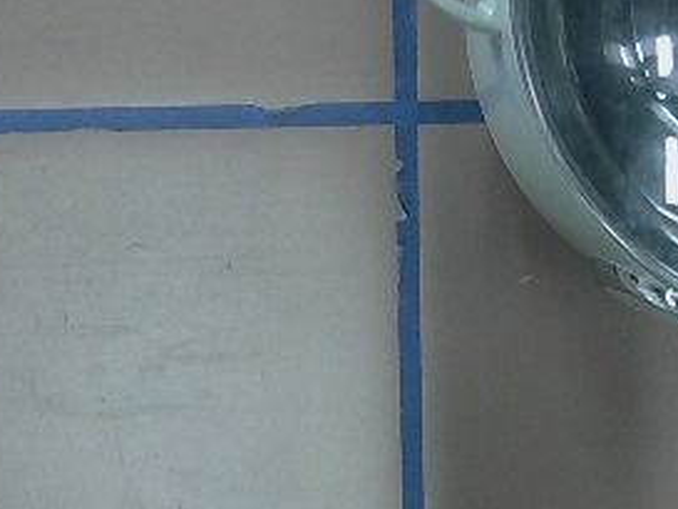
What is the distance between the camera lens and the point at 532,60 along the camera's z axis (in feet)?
1.20

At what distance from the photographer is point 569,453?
516 mm

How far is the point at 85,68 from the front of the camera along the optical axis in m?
0.50

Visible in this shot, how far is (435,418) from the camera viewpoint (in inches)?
20.31

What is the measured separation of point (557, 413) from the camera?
0.51 meters

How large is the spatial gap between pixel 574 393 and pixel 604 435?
0.02 m

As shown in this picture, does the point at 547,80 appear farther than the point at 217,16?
No

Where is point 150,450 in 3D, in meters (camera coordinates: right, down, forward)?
(-0.084, 0.088, 0.522)

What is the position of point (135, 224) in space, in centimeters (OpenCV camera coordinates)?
(-8.7, -1.2, 50.9)

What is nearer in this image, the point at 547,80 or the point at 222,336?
the point at 547,80

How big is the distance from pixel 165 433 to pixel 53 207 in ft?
0.36

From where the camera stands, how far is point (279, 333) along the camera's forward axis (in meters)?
0.51

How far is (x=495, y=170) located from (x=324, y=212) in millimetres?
76

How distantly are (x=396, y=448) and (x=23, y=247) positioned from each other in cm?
18.4

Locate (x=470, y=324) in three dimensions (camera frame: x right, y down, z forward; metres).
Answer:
(0.058, 0.031, 0.510)

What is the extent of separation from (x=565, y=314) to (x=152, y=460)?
19.5 centimetres

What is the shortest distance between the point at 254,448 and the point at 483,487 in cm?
10.5

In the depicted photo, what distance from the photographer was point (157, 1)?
49.7cm

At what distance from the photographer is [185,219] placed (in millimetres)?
508

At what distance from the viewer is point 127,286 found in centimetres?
51.3

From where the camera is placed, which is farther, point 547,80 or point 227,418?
point 227,418
